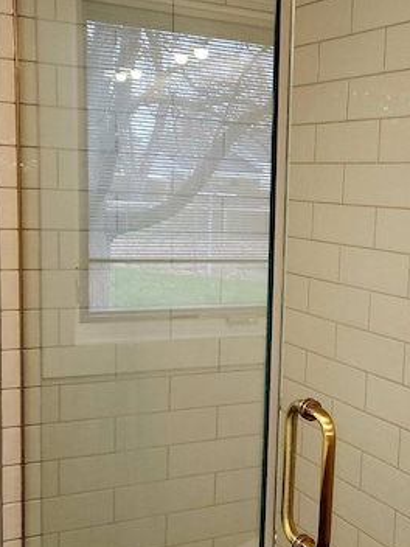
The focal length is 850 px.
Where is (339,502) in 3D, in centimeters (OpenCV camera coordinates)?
(28, 49, 175)

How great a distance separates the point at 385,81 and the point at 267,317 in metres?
0.73

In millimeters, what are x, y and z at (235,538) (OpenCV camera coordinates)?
(45, 397, 1251)

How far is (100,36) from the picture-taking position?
72.1 inches

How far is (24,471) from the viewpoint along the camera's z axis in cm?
252

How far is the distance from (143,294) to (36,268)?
31.4 inches

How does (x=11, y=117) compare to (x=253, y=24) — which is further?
(x=11, y=117)

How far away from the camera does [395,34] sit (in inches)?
64.1

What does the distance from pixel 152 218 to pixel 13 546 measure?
1.41 m

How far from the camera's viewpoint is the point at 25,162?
7.87ft

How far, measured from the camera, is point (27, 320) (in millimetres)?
2447

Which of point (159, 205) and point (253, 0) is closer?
point (253, 0)

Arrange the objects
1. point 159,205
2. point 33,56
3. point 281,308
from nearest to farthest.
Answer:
point 281,308 → point 159,205 → point 33,56

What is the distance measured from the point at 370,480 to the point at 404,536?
138mm

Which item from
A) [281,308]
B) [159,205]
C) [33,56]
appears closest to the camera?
[281,308]

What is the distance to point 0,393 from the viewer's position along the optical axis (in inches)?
97.6

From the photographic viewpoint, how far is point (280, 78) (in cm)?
111

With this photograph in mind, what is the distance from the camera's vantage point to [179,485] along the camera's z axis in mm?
1466

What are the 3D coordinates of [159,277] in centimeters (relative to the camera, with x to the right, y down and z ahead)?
(-8, 1, 155)

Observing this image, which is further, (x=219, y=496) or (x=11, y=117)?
(x=11, y=117)

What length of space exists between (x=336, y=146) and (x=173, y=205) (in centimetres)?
38

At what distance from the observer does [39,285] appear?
2.33 metres

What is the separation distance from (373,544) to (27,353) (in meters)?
1.16
